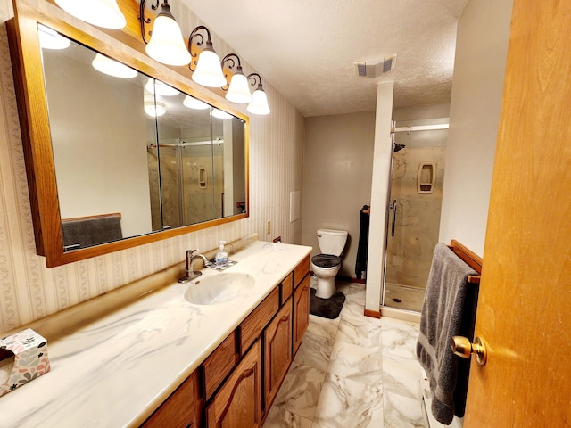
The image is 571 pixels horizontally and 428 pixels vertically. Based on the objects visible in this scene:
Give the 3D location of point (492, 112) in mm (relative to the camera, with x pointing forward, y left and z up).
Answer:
(882, -808, 394)

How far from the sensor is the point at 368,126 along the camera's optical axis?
2.89 m

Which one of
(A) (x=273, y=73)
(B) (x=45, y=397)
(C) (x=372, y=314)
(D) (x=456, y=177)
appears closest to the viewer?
(B) (x=45, y=397)

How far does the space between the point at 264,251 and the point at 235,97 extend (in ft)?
3.57

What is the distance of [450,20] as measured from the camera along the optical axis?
1.33 m

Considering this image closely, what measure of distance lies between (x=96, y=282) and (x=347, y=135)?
293 centimetres

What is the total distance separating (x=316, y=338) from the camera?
2020 millimetres

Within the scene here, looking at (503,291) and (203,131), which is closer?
(503,291)

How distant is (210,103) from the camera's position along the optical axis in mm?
1422

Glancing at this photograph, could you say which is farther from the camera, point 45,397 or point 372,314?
point 372,314

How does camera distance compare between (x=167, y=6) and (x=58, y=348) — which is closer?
(x=58, y=348)

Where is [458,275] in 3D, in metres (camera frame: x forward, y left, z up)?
(0.90, -0.68, -0.24)

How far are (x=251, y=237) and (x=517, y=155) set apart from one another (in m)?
1.72

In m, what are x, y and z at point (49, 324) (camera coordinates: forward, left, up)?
(0.77, 0.80, -0.37)

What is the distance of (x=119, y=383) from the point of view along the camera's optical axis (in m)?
0.60

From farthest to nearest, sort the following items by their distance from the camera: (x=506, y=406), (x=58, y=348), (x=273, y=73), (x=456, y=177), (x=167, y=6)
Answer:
(x=273, y=73) → (x=456, y=177) → (x=167, y=6) → (x=58, y=348) → (x=506, y=406)

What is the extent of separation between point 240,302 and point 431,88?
8.55 feet

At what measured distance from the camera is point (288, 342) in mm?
1544

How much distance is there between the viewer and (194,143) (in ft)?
4.51

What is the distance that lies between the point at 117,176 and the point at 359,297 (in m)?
2.70

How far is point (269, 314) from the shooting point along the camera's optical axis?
1.21 m

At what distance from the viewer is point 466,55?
1186 millimetres

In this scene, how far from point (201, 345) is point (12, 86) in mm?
1000
